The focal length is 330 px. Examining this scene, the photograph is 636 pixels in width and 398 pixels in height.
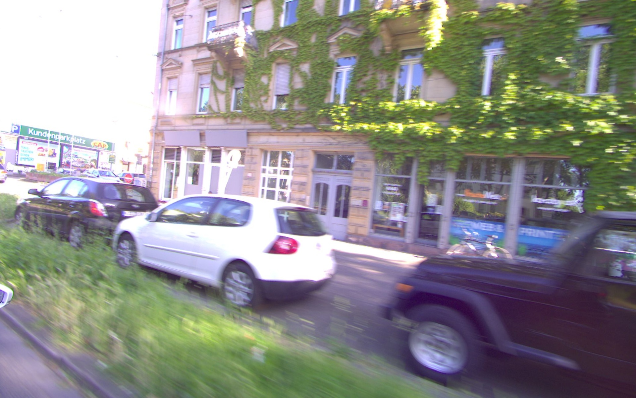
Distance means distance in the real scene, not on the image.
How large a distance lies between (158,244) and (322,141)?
9202 millimetres

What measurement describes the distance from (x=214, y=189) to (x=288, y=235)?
1353 cm

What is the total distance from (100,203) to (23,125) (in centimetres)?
3913

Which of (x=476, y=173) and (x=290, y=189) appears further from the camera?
(x=476, y=173)

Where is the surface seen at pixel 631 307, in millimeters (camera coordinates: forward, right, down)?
(2481, 2368, 728)

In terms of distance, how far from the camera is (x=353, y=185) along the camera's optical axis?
12.6m

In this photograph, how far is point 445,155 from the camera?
11.0 m

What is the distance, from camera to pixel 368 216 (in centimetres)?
1226

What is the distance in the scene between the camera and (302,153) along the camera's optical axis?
45.1 feet

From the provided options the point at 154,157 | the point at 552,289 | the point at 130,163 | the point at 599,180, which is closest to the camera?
the point at 552,289

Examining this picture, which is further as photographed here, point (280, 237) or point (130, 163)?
point (130, 163)

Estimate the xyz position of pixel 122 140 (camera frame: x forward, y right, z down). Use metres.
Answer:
(47.81, -28.78, -9.55)

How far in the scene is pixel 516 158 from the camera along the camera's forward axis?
997 cm

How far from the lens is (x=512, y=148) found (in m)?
9.71

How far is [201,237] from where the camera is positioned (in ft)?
15.2

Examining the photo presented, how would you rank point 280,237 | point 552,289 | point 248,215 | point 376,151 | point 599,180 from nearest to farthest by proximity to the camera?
point 552,289, point 280,237, point 248,215, point 599,180, point 376,151

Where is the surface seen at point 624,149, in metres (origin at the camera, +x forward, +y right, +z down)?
(8.45, 7.88, -1.46)

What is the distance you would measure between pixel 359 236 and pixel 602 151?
7.45m

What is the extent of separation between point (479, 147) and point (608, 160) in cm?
312

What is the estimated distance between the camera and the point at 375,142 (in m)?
11.9

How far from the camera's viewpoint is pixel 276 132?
14.3 meters

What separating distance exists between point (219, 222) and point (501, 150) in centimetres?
874

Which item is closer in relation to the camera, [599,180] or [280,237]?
[280,237]
